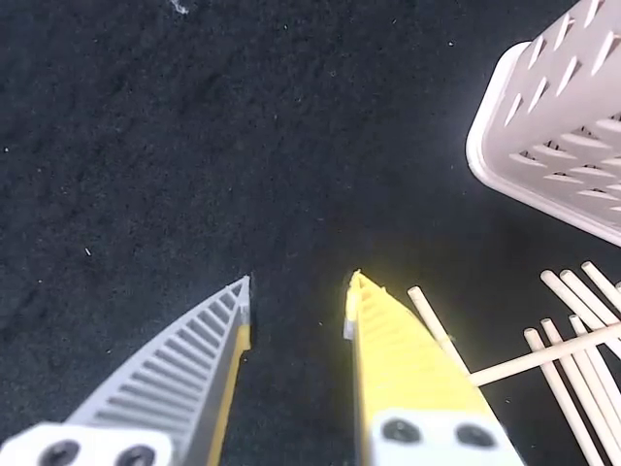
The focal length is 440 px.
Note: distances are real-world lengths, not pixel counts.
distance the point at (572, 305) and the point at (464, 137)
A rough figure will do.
I get 90mm.
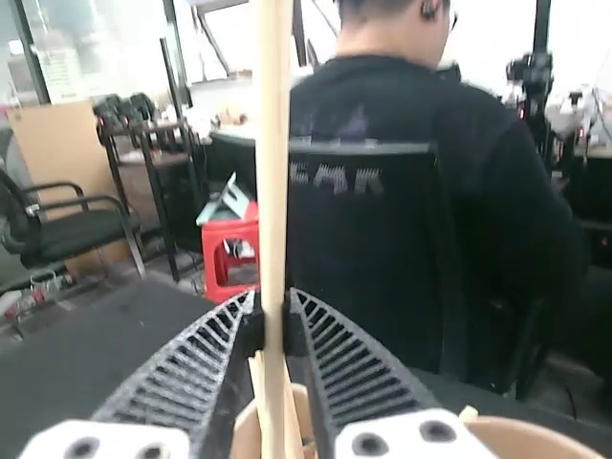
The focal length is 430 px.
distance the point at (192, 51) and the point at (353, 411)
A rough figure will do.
I get 2997mm.
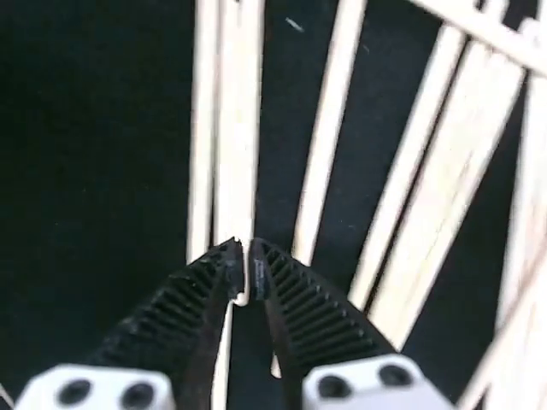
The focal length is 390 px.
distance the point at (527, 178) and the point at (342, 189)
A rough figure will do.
I get 63mm.
